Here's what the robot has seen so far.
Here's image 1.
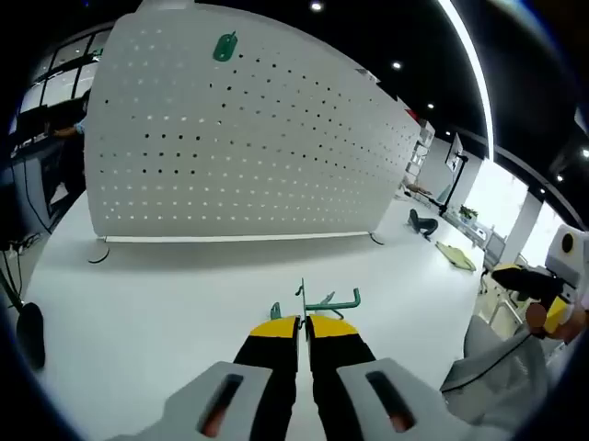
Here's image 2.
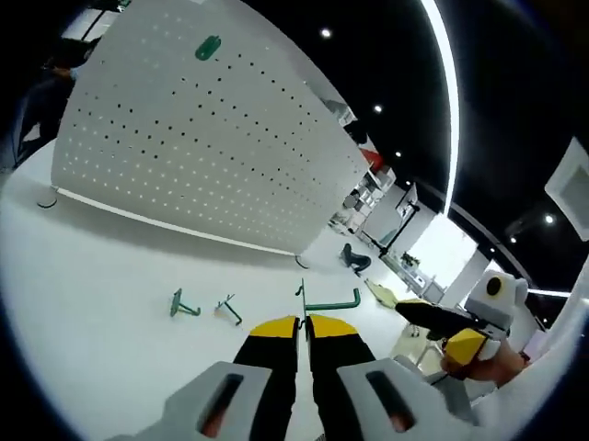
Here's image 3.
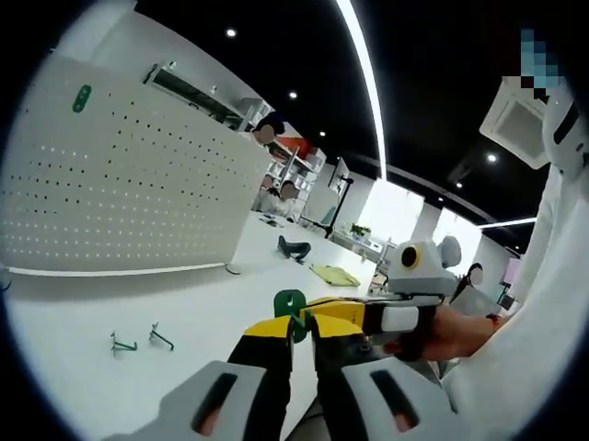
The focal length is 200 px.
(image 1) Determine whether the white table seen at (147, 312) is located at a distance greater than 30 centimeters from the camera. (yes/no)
No
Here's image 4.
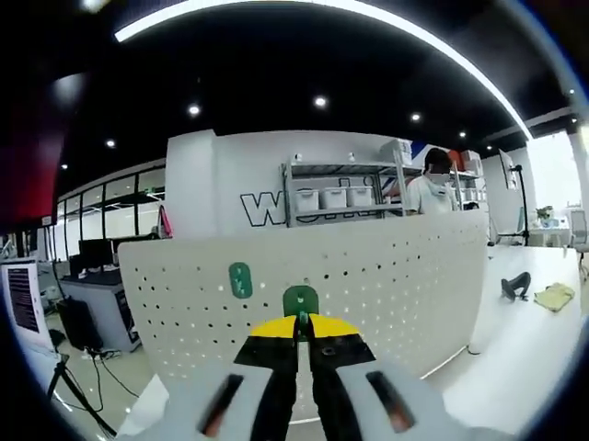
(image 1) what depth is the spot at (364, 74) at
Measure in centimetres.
The camera is 212.2 centimeters from the spot at (364, 74).
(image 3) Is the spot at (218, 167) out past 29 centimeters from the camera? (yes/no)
Yes
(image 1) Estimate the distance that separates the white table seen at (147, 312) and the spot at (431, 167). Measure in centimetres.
~577.3 centimeters
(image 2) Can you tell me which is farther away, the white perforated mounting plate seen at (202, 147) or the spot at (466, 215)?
I think the spot at (466, 215).
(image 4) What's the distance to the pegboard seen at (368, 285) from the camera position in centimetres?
The depth is 24.2 centimeters.
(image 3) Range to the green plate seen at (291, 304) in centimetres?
Roughly 12.8 centimeters.
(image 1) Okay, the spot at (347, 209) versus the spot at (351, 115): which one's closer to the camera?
The spot at (351, 115), I think.
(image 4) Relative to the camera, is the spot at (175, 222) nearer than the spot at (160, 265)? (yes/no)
No
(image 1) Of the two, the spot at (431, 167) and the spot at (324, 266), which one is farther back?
I'd go with the spot at (431, 167).
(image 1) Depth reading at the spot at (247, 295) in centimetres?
Around 25.7 centimeters.
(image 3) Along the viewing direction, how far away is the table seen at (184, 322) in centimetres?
Around 28.1 centimeters.
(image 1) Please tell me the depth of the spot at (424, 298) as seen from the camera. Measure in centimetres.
The camera is 37.2 centimeters from the spot at (424, 298).
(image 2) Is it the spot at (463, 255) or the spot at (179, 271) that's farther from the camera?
It would be the spot at (463, 255).
